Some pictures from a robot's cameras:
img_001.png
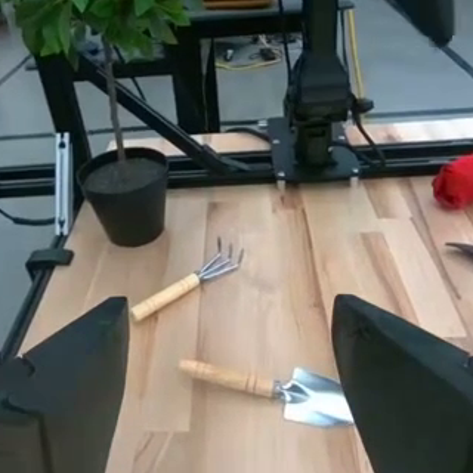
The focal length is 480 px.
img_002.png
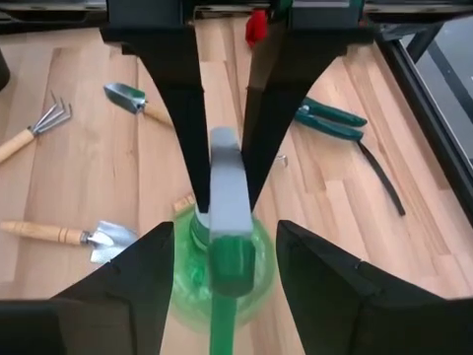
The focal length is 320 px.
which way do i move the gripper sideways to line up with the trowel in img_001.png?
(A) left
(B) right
(B) right
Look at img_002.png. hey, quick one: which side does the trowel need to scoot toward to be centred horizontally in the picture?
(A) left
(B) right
(B) right
